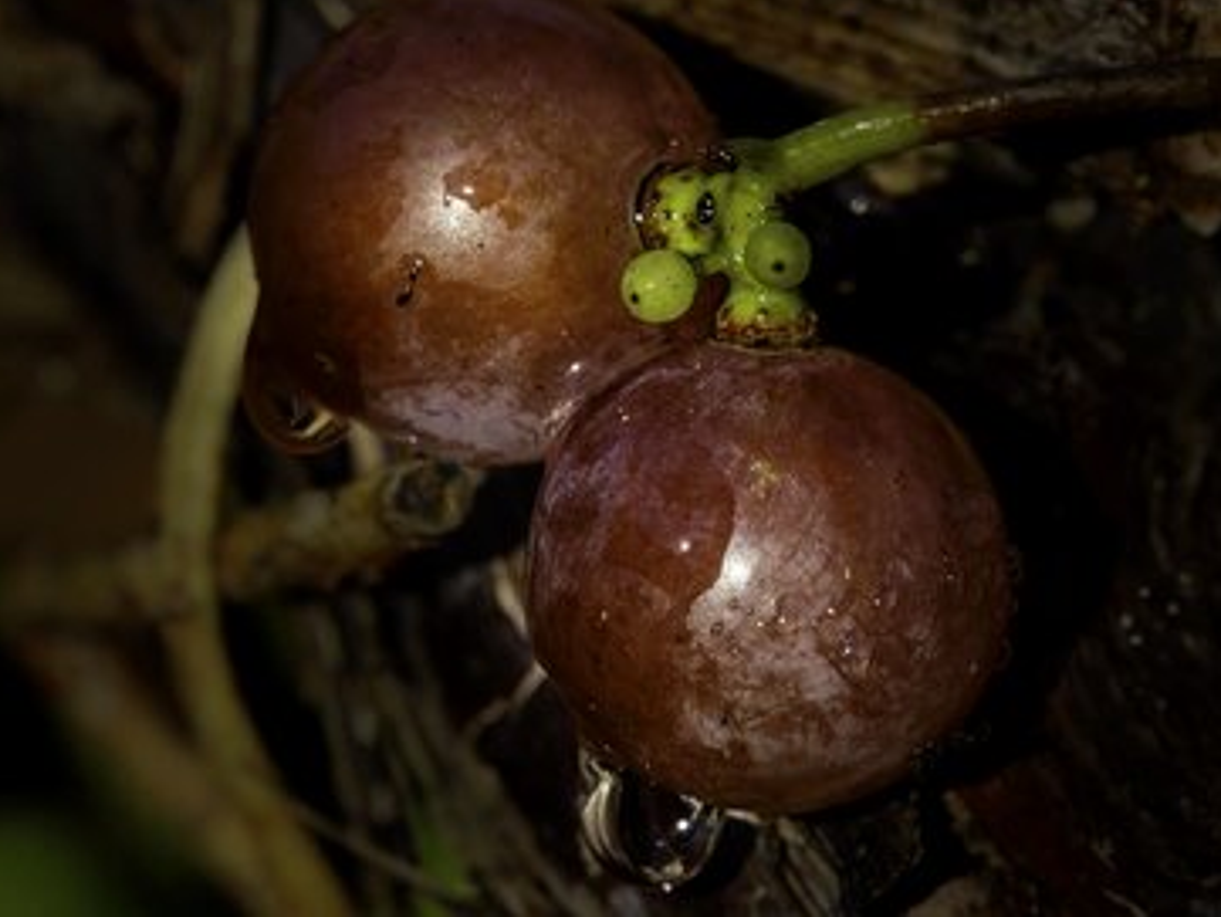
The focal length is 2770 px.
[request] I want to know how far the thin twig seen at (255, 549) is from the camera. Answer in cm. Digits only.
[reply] 13.9
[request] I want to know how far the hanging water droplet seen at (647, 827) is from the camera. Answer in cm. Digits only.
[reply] 11.6
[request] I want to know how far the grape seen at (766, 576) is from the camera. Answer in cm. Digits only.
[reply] 10.2
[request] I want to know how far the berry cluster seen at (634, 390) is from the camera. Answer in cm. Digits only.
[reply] 10.6
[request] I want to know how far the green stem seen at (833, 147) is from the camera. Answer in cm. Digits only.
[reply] 10.6
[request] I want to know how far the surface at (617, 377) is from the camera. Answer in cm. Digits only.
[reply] 10.8
